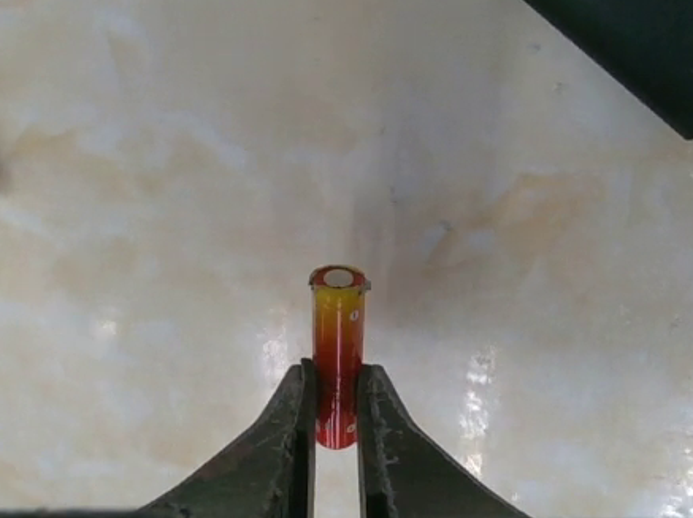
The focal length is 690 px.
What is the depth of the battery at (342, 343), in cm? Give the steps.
Real size ≈ 3.5 cm
Opposite edges: (339, 264), (346, 447)
Apparent size = √((346 − 339)² + (447 − 264)²) = 183 px
Distance from the camera = focal length × real size / apparent size = 690 × 3.5 / 183 = 13.2 cm
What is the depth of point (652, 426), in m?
0.156
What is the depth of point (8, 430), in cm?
23.5
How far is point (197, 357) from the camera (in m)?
0.188
